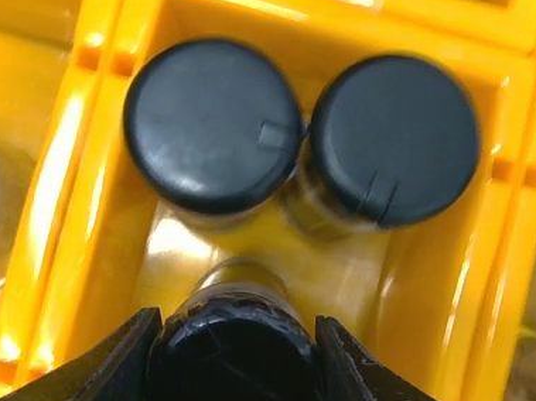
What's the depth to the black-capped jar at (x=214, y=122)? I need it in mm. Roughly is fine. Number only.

123

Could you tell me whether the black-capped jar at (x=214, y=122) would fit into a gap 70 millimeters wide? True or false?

True

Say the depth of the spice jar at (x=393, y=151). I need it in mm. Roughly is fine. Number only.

126

